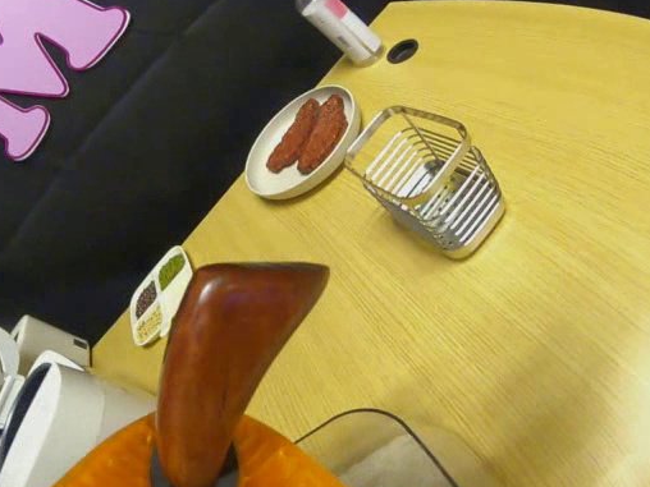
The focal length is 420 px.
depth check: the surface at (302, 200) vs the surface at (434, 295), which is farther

the surface at (302, 200)

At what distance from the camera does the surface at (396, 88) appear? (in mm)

499 millimetres

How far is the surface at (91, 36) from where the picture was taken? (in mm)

531 millimetres

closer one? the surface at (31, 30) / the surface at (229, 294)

the surface at (229, 294)

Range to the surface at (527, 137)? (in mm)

334 millimetres

